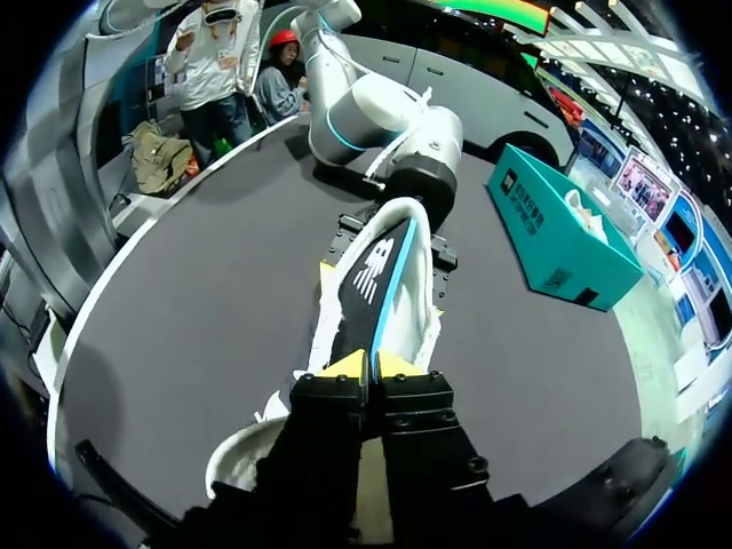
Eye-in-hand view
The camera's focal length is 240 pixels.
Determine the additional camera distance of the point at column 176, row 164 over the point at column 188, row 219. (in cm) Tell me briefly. 90.8 cm farther.
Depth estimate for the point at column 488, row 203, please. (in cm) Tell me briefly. Roughly 51.8 cm from the viewpoint.
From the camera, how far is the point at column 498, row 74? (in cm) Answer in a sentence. The depth is 163.7 cm.
